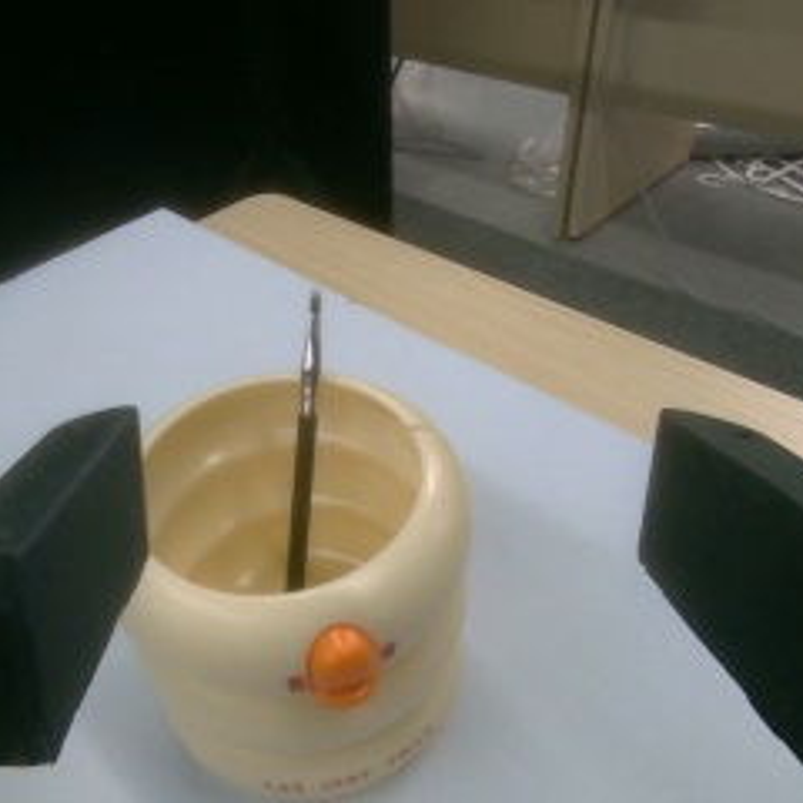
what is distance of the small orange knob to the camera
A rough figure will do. 16 cm
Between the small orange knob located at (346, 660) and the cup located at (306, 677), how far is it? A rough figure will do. 1 cm
